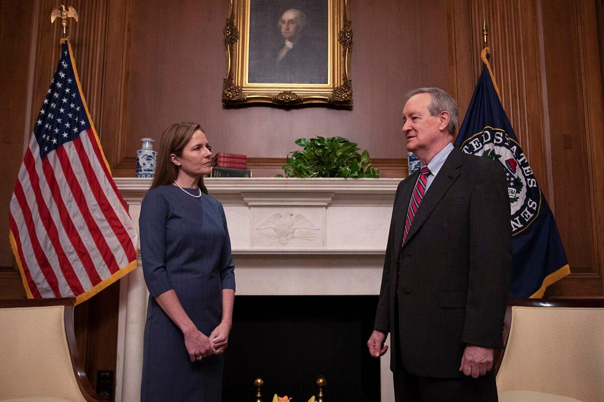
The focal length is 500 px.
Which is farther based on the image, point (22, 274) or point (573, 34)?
point (573, 34)

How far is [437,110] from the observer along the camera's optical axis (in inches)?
71.0

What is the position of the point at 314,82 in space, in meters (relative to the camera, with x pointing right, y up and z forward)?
(0.09, 0.88, 3.65)

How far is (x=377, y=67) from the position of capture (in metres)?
3.71

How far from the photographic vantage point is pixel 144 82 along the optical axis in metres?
3.65

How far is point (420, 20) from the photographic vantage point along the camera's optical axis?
148 inches

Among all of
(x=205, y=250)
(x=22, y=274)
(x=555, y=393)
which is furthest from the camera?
(x=22, y=274)

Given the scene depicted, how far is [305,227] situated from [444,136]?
1.56 metres

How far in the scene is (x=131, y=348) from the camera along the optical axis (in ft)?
10.3

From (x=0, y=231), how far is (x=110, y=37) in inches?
62.4

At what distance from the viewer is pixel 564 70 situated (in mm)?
3633

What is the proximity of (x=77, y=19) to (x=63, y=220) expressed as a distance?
142cm

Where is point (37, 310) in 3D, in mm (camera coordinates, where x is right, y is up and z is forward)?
(-1317, -548, 2465)

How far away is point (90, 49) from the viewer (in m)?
3.61

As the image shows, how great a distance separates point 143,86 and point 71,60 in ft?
1.65

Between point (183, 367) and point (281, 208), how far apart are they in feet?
5.20

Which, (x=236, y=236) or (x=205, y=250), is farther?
(x=236, y=236)

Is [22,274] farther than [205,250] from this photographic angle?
Yes

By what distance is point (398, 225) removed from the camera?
1.82 m

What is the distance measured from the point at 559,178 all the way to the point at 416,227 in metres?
2.36

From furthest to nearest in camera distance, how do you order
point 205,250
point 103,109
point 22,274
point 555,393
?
point 103,109
point 22,274
point 555,393
point 205,250

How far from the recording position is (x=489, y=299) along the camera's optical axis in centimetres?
150

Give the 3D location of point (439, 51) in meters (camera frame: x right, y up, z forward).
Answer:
(1.03, 1.13, 3.72)
